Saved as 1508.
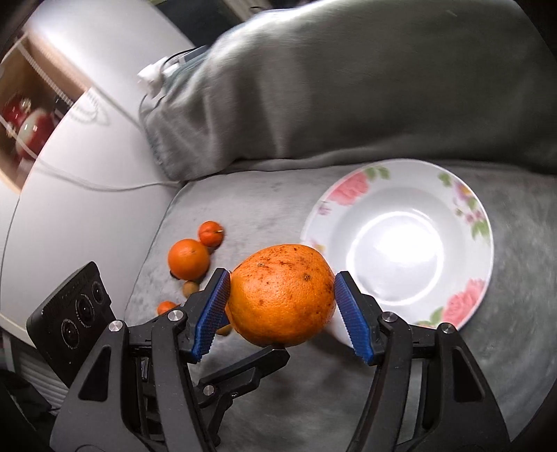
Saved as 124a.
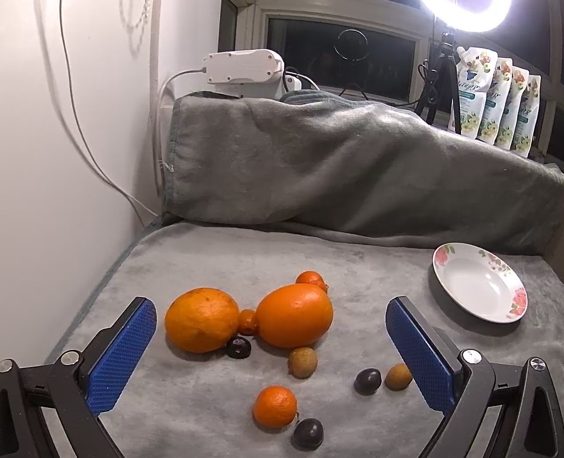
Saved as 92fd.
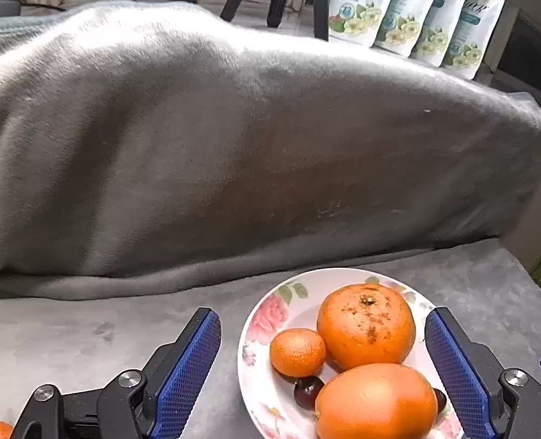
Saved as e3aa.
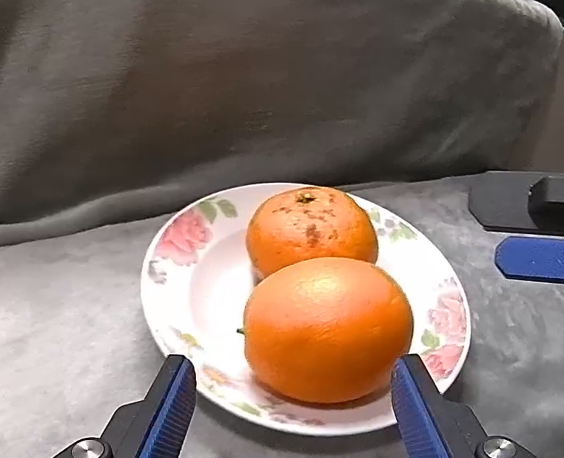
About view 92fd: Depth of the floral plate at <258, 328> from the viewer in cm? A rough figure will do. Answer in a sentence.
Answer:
The floral plate at <258, 328> has a depth from the camera of 22 centimetres.
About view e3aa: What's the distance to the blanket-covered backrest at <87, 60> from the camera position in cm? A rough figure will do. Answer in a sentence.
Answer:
Looking through the camera, the blanket-covered backrest at <87, 60> is about 23 centimetres away.
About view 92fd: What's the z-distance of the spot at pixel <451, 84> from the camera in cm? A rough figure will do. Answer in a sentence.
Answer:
From the lens, the spot at pixel <451, 84> is about 24 centimetres away.
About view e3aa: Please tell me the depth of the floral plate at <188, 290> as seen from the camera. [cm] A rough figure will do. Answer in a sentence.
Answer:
The picture puts the floral plate at <188, 290> at a depth of 23 centimetres.
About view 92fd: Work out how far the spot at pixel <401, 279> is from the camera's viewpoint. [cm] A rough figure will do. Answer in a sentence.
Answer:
From the lens, the spot at pixel <401, 279> is about 31 centimetres away.
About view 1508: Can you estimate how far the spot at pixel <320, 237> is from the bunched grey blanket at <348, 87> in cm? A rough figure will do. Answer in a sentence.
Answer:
In the real scene, the bunched grey blanket at <348, 87> and the spot at pixel <320, 237> are separated by 15 centimetres, point to point.
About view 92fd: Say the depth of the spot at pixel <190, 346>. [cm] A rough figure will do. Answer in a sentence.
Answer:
In camera coordinates, the spot at pixel <190, 346> has a depth of 9 centimetres.
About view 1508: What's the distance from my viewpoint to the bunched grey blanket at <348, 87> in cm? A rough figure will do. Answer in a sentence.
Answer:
Seen from the camera, the bunched grey blanket at <348, 87> lies at a depth of 17 centimetres.
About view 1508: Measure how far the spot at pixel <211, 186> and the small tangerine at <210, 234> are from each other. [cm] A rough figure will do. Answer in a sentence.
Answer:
The distance from the spot at pixel <211, 186> to the small tangerine at <210, 234> is 16 centimetres.
